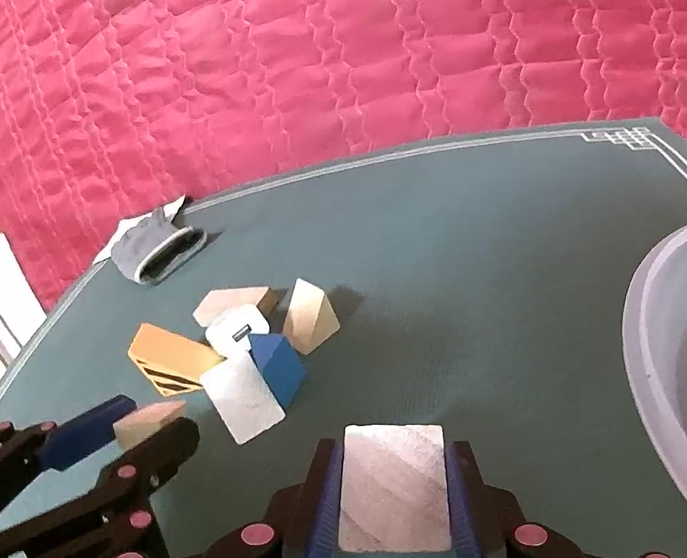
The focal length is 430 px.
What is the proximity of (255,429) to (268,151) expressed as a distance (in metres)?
0.431

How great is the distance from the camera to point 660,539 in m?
0.099

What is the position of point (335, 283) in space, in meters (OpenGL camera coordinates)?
(-0.006, -0.003, -0.301)

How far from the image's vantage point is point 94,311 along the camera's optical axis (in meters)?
0.430

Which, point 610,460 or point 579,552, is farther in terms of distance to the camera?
point 610,460

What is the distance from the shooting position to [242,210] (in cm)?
49.7

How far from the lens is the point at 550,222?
0.922ft

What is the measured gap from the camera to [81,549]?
0.289ft

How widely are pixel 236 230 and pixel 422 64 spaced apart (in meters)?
0.284

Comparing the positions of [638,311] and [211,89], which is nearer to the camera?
[638,311]

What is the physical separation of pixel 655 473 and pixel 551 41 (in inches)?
18.29

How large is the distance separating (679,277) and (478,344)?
0.112 meters

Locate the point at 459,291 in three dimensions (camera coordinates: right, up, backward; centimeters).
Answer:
(6.8, -0.7, -25.1)

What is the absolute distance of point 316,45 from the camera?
47.2cm

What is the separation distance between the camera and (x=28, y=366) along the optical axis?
1.284ft

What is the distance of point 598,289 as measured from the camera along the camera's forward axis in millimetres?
214

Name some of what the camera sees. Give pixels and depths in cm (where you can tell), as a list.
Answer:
- clear plastic bowl (657, 300)
- white wedge (395, 489): 10.6 cm

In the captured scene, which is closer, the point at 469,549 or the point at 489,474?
the point at 469,549
